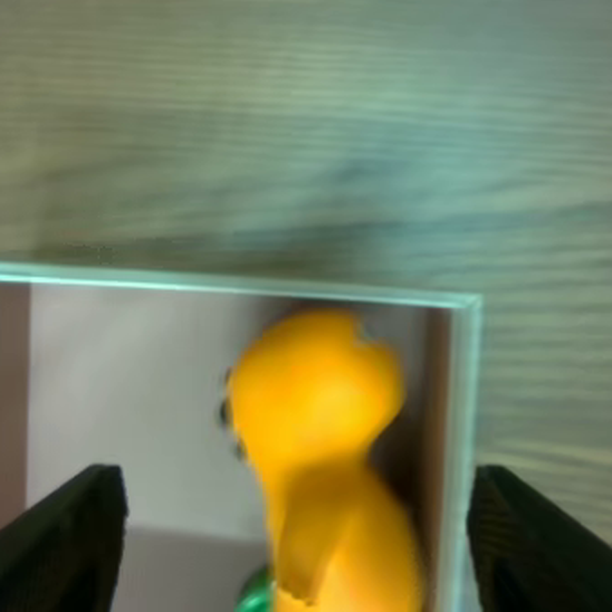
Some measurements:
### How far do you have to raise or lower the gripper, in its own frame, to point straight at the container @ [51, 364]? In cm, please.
Go 8.2 cm down.

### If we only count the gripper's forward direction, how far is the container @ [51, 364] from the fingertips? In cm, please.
Approx. 16.9 cm.

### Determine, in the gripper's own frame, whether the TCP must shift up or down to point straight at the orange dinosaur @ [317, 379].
Go down.

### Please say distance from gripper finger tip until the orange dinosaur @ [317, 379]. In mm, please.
About 119 mm from the orange dinosaur @ [317, 379].

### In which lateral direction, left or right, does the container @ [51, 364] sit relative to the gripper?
Left, I think.

